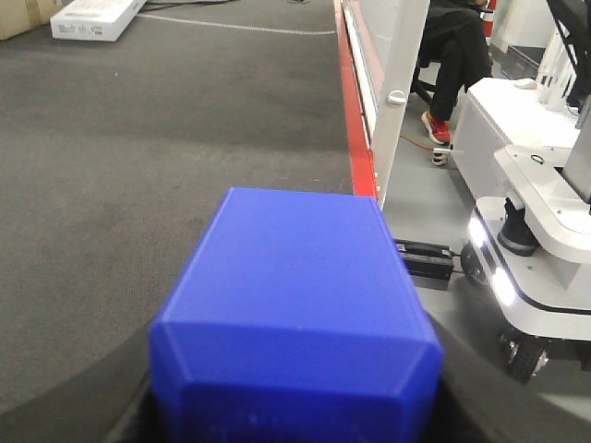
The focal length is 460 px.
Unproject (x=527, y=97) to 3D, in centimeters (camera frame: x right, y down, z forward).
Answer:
(101.0, -47.6, 199.3)

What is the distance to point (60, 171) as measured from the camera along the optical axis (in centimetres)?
59.8

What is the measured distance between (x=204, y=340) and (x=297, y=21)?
1460 mm

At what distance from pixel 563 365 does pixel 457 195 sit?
39.70 inches

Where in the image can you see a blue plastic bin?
(295, 295)

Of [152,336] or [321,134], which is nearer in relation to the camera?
[152,336]

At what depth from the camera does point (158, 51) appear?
3.478 feet

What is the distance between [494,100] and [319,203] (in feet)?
6.806

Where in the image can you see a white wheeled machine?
[540, 241]

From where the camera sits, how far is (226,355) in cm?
7.4

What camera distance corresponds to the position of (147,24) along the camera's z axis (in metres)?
1.245

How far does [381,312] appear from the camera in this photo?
0.080 metres

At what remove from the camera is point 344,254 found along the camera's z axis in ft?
0.326

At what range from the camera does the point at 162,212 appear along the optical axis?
0.537 meters

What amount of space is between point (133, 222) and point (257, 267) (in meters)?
0.460

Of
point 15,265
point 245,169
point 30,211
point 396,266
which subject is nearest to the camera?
point 396,266

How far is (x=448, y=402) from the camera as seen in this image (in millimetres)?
77

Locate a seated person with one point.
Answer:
[452, 55]

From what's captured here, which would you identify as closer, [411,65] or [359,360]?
[359,360]

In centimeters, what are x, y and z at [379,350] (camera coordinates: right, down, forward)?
(1.4, 2.3, 7.4)
